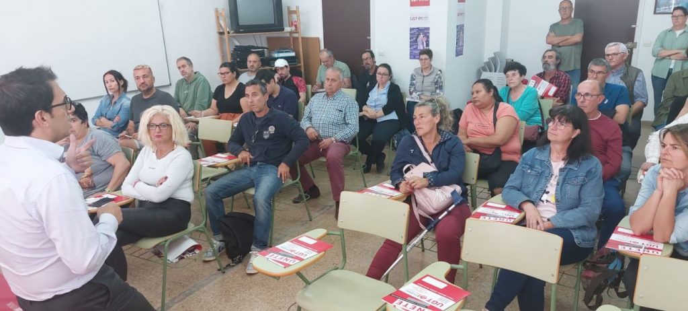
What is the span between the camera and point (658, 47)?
216 inches

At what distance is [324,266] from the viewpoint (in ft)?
10.3

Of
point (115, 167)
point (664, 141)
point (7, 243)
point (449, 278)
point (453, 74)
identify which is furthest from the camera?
point (453, 74)

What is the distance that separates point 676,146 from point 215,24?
6.37 m

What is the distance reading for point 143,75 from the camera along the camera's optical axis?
4324mm

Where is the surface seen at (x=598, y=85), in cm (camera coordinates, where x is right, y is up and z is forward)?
(170, 47, 309)

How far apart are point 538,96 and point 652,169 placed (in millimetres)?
2282

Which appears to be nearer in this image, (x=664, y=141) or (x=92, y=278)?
(x=92, y=278)

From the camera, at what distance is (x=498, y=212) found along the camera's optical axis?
8.23 feet

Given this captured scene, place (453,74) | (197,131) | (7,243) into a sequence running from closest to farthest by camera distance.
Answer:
(7,243) < (197,131) < (453,74)

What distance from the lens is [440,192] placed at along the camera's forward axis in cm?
278

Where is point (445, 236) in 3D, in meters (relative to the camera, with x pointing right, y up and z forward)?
(0.57, -0.46, 2.60)

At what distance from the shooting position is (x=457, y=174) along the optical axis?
286cm

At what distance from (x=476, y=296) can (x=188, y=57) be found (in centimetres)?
552

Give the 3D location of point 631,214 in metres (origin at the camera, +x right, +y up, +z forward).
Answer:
(1.40, -0.29, 2.26)

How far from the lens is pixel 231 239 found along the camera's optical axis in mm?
3229

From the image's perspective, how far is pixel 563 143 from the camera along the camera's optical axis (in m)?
2.56

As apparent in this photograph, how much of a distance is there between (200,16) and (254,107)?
3893 mm

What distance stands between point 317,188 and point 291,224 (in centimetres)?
66

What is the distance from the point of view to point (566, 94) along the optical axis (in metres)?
4.90

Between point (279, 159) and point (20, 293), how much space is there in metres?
2.14

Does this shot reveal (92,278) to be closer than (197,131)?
Yes

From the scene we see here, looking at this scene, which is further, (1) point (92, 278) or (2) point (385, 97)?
(2) point (385, 97)
